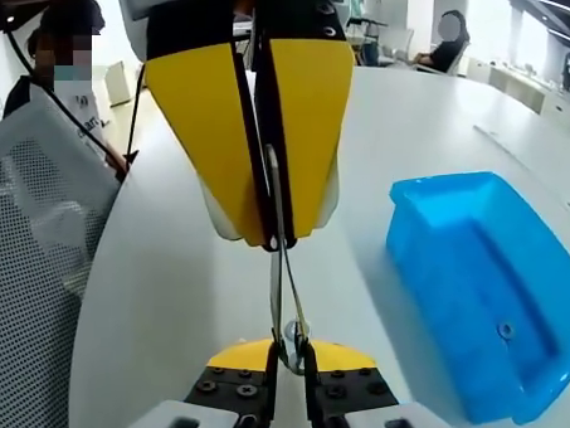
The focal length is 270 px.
What's the camera's distance to the surface at (176, 375)? In metres, please. Number only. 0.126
Depth reading at the surface at (252, 369)? In metres, please. Number only. 0.078
I need to know: is the surface at (412, 214) nearer the camera than the surface at (349, 205) is? Yes.
Between the surface at (410, 350) and the surface at (154, 208), which is at greater depth? surface at (154, 208)
Find the distance between the surface at (368, 350) and the surface at (412, 214). In metres, please. Number only. 0.085
How far from the camera would you say the surface at (368, 350) is? In metres, please. Number only. 0.136
